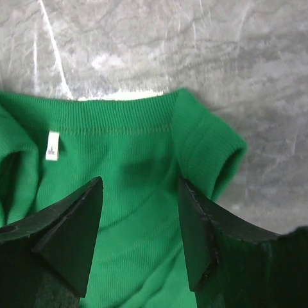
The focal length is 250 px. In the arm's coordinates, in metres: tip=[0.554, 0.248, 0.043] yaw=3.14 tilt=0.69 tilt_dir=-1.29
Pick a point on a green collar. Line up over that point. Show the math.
Green collar: at (124, 122)
Where the gripper would land: (146, 174)
Error right in the image ~ -0.013 m
Error up in the image ~ 0.034 m
Image right, in the arm's axes = (cos(yaw), sin(yaw)) = (cos(3.14), sin(3.14)) = (-1.000, 0.002)
Image up, in the arm's axes = (-sin(yaw), cos(yaw)) = (-0.002, -1.000)
Move = error right * image right + error up * image up = -0.013 * (-1.000, 0.002) + 0.034 * (-0.002, -1.000) = (0.013, -0.034) m
Goal = tip + move = (0.554, 0.248) + (0.013, -0.034) = (0.567, 0.214) m
Distance to move = sqrt(0.013**2 + (-0.034)**2) = 0.036 m
Lined up before moving (within 0.02 m)? 0.036 >= 0.02, so no
